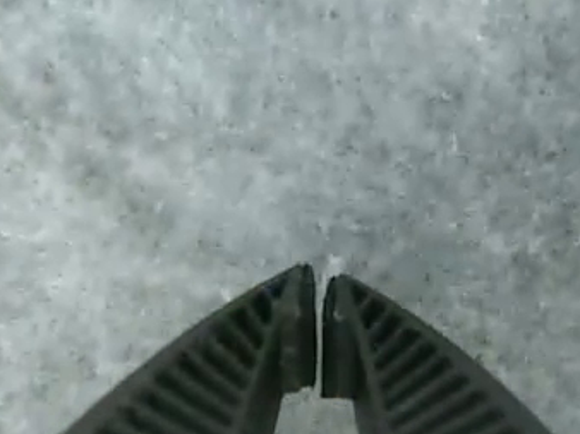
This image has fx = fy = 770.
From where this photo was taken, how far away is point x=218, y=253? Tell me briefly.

The distance between the lens and point x=218, y=253 is 14.2 centimetres.

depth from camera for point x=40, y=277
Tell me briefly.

Point x=40, y=277 sits 14.0 centimetres from the camera.

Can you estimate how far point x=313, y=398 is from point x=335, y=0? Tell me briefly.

Straight-line distance, point x=335, y=0 to point x=313, y=398: 7.3 centimetres.

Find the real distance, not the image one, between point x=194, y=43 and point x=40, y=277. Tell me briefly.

The actual distance between point x=194, y=43 and point x=40, y=277 is close to 4.9 centimetres.

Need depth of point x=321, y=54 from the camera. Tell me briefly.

Along the camera's viewing axis, point x=321, y=54 is 14.3 centimetres out.

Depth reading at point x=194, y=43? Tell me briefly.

The distance between the lens and point x=194, y=43 is 14.2 centimetres.

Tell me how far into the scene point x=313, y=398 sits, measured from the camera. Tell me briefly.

Point x=313, y=398 lies at roughly 14.2 centimetres from the camera.

